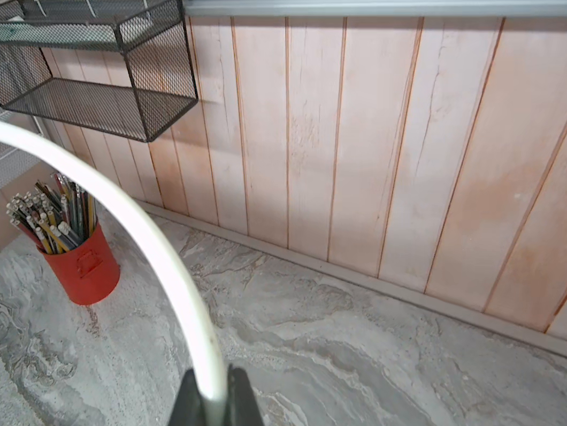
Operator: between the spot at (188, 142) and the spot at (546, 257) which is further from camera
Robot: The spot at (188, 142)
Operator: How far into the scene is the spot at (473, 301), counting from the camera? Measure in inches.
Robot: Approximately 22.2 inches
Operator: I want to know how far the spot at (473, 301) is from the spot at (546, 257). Measure in inches.
Robot: Approximately 4.4 inches
Operator: Looking at this photo, would you say the spot at (488, 279) is nearer to the camera than the spot at (186, 230)?
Robot: Yes
